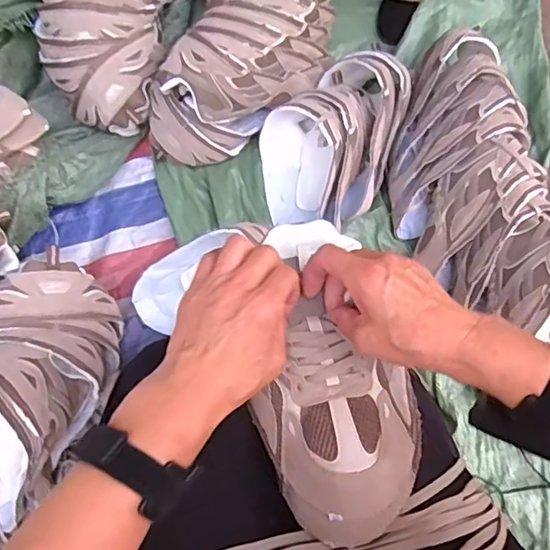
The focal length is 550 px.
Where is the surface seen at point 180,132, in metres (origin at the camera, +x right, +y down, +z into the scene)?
(-0.143, -0.215, 0.863)

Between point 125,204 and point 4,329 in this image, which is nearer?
point 4,329

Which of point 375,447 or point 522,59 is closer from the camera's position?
point 375,447

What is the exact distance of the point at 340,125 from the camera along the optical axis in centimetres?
78.0

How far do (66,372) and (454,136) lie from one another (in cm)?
62.8

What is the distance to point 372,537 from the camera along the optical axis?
396mm

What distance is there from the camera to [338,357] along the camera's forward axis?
17.21 inches

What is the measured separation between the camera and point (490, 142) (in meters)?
0.79

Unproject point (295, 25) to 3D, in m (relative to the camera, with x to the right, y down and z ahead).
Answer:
(0.029, -0.348, 0.798)

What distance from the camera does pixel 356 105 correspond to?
2.631 feet

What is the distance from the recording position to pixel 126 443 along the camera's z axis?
1.034 ft

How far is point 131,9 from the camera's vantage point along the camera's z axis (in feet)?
2.74

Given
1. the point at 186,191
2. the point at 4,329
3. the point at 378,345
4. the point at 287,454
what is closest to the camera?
the point at 378,345

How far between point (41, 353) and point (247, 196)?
39.7 centimetres

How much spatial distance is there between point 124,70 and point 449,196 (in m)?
0.51

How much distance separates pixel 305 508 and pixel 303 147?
0.61m

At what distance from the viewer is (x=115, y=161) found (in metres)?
0.88

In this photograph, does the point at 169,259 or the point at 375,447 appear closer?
the point at 375,447

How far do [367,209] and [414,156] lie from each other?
4.69 inches

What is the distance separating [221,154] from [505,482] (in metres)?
0.65

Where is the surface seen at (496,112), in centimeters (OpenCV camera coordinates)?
(31.6, -23.0, 79.2)

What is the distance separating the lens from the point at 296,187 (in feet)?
2.92

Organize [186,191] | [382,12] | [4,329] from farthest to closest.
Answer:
[382,12] > [186,191] > [4,329]
